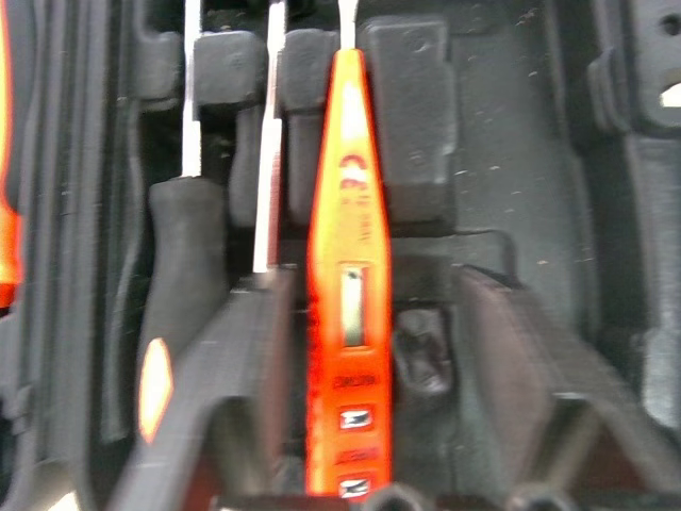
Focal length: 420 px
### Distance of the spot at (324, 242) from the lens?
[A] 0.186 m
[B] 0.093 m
B

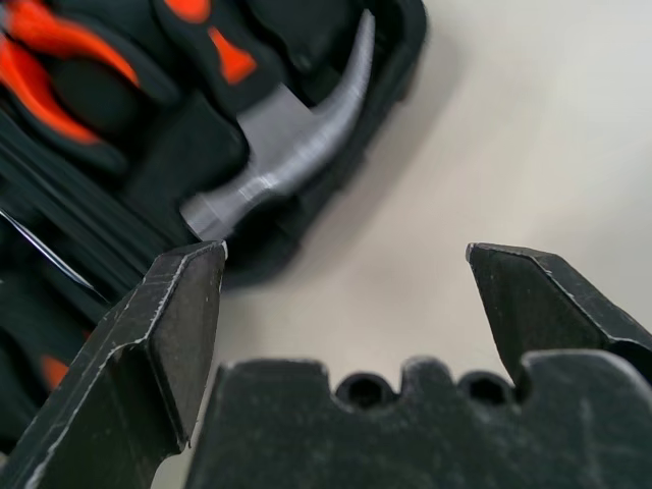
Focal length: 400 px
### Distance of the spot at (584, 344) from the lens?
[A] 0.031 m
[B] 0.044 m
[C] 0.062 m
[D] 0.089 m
C

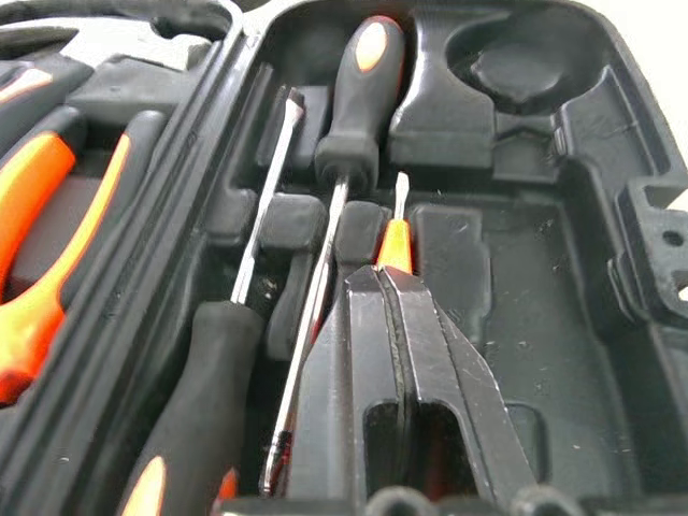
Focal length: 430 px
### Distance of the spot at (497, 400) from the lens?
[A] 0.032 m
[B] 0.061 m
B

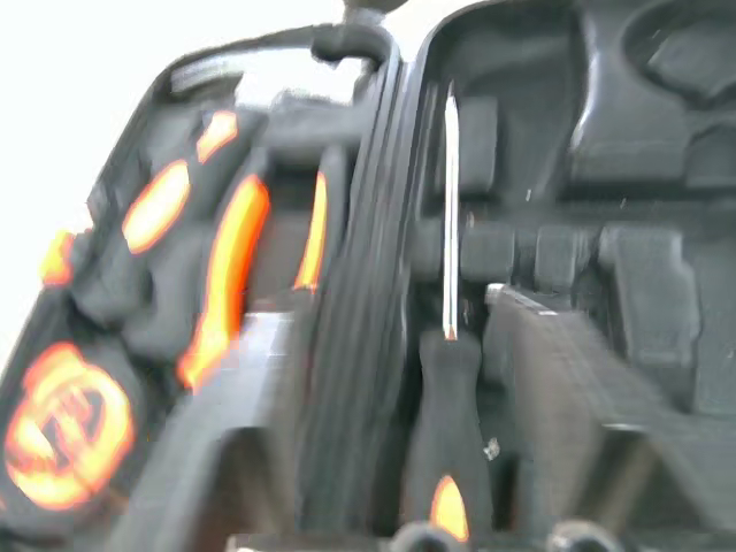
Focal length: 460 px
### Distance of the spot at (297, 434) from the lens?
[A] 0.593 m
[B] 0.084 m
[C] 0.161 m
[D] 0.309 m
B

